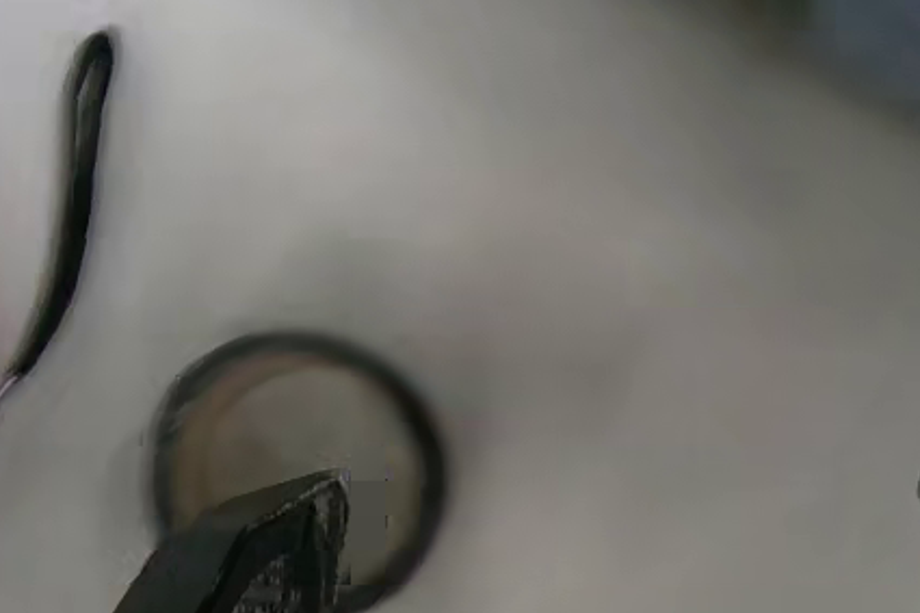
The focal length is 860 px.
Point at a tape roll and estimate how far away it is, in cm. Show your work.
Position in the image: (416, 471)
Endpoints: (165, 399), (439, 523)
Size in pixels = √((439 - 165)² + (523 - 399)²) = 301 px
Actual size ≈ 4.6 cm
Depth = focal length × actual size / size in pixels = 860 × 4.6 / 301 = 13.1 cm
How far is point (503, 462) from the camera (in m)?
0.131
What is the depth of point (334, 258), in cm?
13.1
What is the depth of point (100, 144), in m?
0.131
